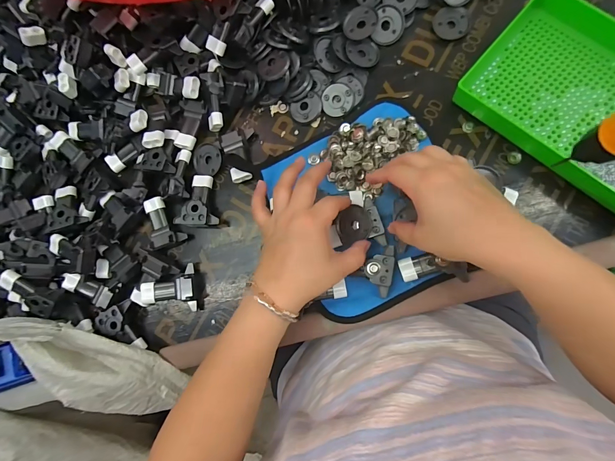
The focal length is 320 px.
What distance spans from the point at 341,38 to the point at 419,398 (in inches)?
15.67

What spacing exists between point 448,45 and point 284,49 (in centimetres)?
19.8

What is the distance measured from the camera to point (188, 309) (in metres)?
0.399

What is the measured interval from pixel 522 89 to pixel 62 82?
1.779 feet

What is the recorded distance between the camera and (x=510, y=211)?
0.807ft

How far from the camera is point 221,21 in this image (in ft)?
1.246

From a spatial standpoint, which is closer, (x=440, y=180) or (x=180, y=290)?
(x=440, y=180)

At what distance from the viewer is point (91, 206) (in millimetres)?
423

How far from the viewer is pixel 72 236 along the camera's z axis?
42.4cm

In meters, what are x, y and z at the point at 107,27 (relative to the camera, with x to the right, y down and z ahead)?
(-0.249, -0.253, 0.396)

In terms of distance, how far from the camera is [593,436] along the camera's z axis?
0.692 feet

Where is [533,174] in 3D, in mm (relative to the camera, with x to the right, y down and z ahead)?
(252, -63, 355)

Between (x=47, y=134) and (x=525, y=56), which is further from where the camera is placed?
(x=47, y=134)

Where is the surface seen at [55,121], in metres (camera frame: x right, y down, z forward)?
(-0.360, -0.155, 0.455)

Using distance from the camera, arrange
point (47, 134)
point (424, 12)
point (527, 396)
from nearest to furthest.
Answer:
1. point (527, 396)
2. point (424, 12)
3. point (47, 134)

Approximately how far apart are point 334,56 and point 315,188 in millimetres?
199

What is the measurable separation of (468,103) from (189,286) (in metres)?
0.386

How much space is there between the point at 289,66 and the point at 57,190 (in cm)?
35.3

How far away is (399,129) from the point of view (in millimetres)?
374

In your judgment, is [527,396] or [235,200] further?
[235,200]

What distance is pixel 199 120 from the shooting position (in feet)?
1.356

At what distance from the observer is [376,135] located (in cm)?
37.5

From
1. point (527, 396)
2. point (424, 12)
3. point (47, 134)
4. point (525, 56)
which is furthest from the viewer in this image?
point (47, 134)
